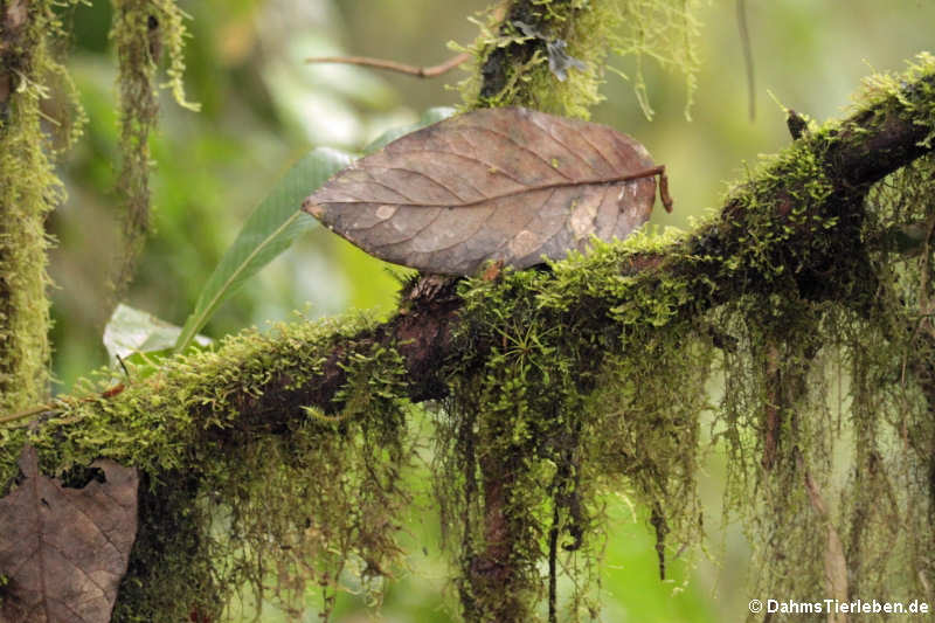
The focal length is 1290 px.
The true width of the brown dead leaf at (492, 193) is 0.046 meters.
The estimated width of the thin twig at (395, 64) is 0.004 meters.
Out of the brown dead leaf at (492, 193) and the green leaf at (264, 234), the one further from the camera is the green leaf.
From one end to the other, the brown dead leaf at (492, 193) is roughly 0.110 meters.
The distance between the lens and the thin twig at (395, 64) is 0.516 meters.
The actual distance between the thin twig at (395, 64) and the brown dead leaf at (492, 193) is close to 0.137 meters.
